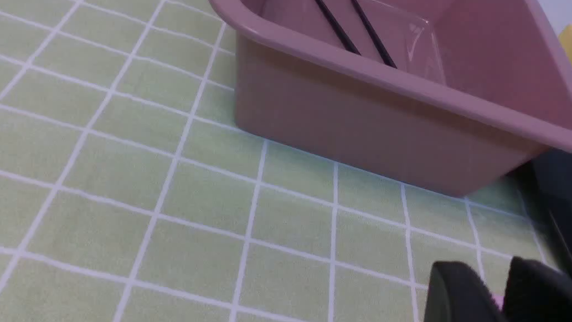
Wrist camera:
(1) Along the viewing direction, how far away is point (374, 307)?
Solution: roughly 25 cm
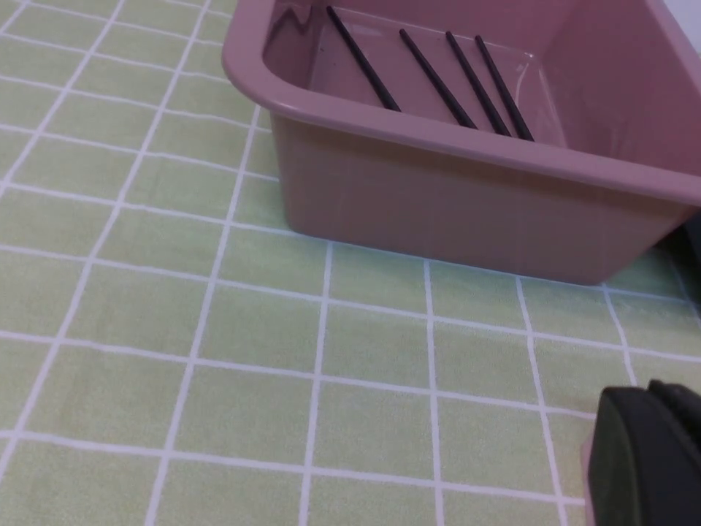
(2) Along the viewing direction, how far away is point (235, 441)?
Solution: roughly 23 cm
